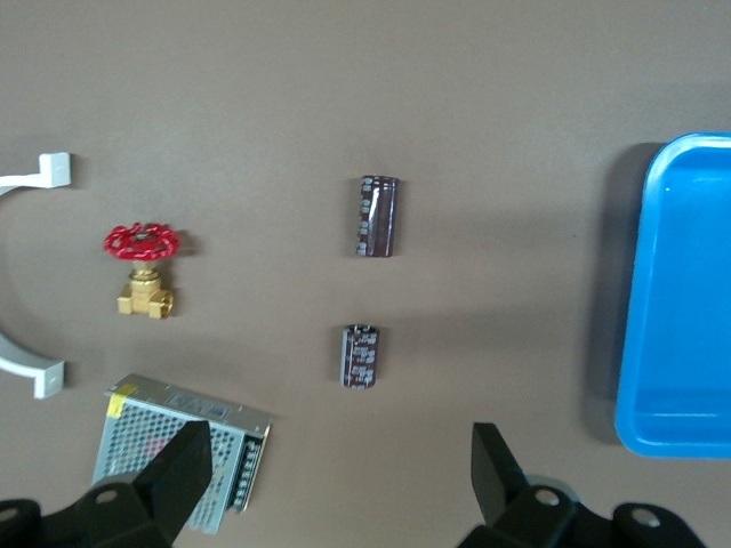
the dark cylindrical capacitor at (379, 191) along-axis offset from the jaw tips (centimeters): 17.9
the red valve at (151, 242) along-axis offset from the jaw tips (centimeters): 17.3
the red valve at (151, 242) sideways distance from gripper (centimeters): 15.3 to the left
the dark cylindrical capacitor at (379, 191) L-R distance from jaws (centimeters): 1.8 to the right
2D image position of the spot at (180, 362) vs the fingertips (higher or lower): higher
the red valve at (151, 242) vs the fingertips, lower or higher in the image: higher
